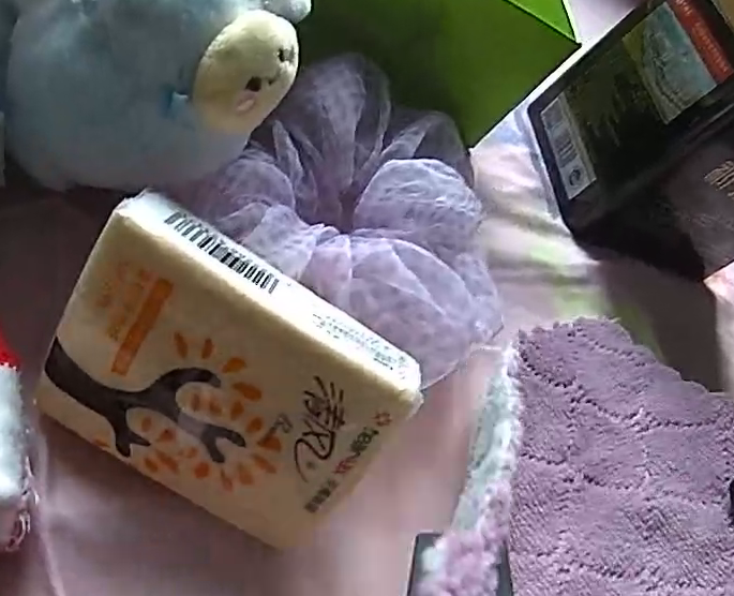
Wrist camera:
The distance between the lens and point (586, 363) is 0.24 m.
Measured from the camera, point (675, 69) is 0.25 m away.
Point (619, 136) is at a depth of 0.28 m.
Checking point (13, 478) against point (34, 189), the farther from the camera turns out to be point (34, 189).
The camera is separated from point (138, 448) by 0.14 m.
